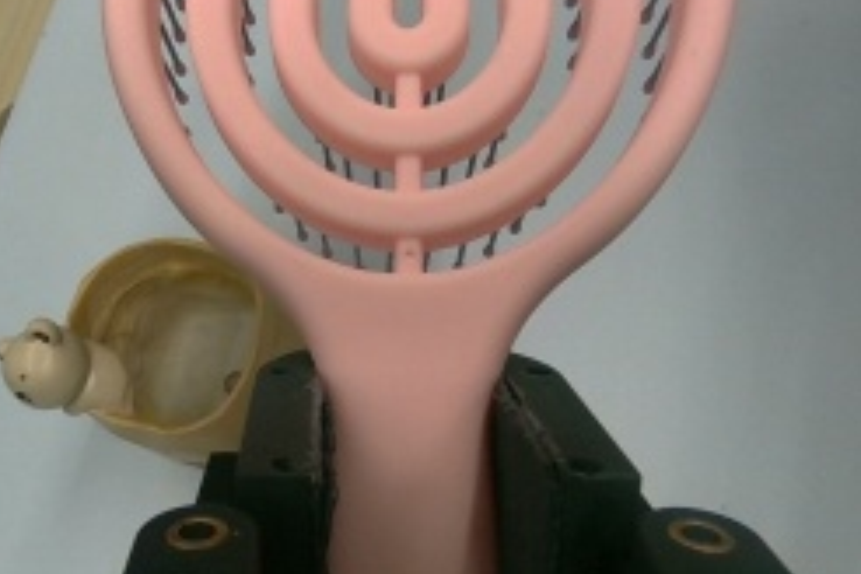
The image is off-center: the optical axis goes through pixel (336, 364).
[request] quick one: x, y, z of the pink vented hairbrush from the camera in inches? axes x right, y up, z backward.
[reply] [0.5, 1.0, -3.1]
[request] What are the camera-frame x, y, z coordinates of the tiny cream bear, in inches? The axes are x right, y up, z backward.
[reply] [-3.3, -0.1, -9.0]
